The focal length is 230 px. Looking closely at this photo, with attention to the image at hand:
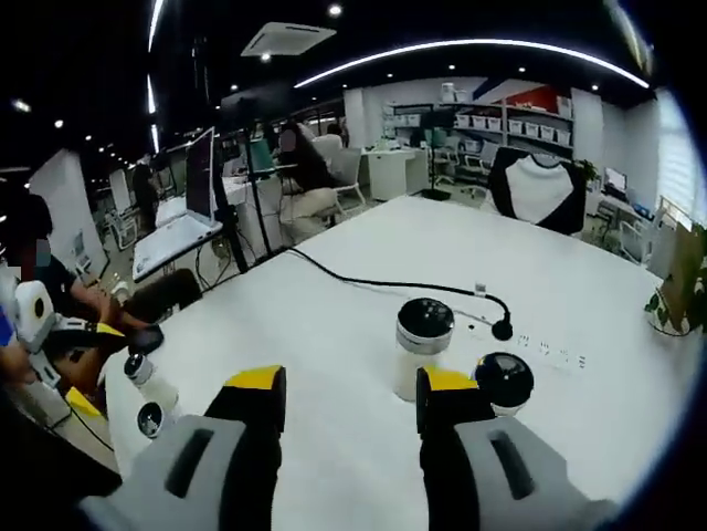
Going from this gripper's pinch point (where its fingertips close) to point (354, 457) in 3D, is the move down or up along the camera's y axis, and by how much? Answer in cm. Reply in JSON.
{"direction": "down", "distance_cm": 14.1}

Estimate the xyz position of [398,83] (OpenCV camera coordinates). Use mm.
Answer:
(1095, -4198, 4094)

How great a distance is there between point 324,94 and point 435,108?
3.16 m

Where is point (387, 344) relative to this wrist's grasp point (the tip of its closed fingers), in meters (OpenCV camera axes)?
(0.039, 0.055, 0.180)

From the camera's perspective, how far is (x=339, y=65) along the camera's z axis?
334.8 centimetres

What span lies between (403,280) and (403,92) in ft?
18.18

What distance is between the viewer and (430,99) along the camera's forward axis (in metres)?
3.86

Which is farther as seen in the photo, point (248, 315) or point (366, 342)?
point (248, 315)

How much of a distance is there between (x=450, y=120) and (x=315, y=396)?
3714mm

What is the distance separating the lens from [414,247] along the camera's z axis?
0.54 meters

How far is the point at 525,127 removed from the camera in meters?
2.76

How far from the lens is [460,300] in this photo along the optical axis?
36.7 centimetres

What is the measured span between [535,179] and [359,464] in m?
1.08

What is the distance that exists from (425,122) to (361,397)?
373.6cm

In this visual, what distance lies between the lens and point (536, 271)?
1.324ft

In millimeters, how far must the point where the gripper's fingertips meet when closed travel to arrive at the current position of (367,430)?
145

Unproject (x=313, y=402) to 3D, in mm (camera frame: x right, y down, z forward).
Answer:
(-45, 162, 240)

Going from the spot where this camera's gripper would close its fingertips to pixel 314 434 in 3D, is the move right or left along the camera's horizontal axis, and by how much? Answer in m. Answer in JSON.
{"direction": "left", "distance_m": 0.051}

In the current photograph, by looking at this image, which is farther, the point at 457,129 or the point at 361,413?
the point at 457,129

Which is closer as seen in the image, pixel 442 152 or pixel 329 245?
pixel 329 245

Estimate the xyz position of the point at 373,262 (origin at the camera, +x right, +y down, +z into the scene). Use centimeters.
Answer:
(4.9, -0.5, 49.2)

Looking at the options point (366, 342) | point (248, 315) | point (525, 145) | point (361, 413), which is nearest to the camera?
point (361, 413)

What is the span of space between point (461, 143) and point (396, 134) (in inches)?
63.16

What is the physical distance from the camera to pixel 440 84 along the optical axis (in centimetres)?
355.3

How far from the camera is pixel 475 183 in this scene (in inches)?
140.24

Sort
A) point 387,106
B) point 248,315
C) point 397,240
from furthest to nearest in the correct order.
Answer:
point 387,106, point 397,240, point 248,315

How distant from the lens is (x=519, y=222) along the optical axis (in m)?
0.63
